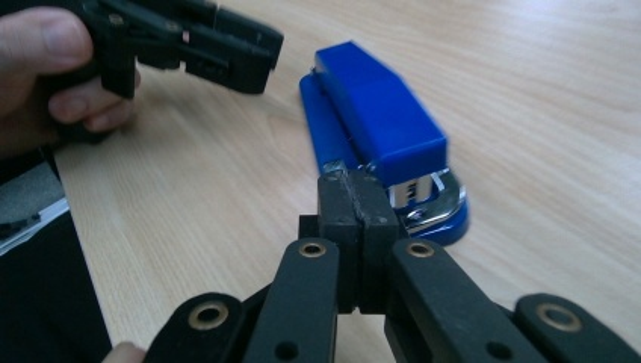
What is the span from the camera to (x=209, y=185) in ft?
0.603

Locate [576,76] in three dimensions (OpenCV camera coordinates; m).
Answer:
(0.147, -0.060, 0.185)

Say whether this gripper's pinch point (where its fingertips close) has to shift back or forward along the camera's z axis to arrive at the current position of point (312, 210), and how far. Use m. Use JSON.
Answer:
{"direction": "forward", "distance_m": 0.049}

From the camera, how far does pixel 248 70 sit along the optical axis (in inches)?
6.90

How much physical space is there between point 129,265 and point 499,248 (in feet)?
0.556

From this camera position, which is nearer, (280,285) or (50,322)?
(280,285)

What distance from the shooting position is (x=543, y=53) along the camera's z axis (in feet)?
0.664

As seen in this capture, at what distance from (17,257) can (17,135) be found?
15.1cm

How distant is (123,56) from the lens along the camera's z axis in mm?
156

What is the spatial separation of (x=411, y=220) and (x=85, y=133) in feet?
0.688

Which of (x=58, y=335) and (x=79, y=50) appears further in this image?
(x=58, y=335)

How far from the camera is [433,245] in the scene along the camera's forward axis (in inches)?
2.90

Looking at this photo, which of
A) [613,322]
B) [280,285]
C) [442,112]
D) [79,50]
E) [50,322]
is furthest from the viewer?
[50,322]

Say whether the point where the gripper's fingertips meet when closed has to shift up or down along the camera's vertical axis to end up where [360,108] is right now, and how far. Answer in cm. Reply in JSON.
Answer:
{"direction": "up", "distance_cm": 3.9}

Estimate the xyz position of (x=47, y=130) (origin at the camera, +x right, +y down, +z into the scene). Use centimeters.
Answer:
(-16.7, -3.2, 20.1)

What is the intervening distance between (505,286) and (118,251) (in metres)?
0.178

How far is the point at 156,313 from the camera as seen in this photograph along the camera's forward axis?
142 millimetres

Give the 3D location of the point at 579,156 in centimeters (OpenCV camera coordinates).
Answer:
(12.2, -1.2, 15.3)

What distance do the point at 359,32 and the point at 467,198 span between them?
0.169m

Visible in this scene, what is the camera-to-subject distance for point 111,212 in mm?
184

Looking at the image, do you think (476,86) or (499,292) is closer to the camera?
(499,292)

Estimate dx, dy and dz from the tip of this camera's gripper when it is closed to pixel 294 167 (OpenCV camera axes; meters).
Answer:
(-0.023, -0.017, 0.069)

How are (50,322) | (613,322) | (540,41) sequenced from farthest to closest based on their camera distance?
(50,322), (540,41), (613,322)

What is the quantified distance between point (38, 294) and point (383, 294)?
0.292 m

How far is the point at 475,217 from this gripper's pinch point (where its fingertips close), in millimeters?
68

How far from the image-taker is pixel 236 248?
0.509 ft

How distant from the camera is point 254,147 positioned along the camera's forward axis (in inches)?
7.74
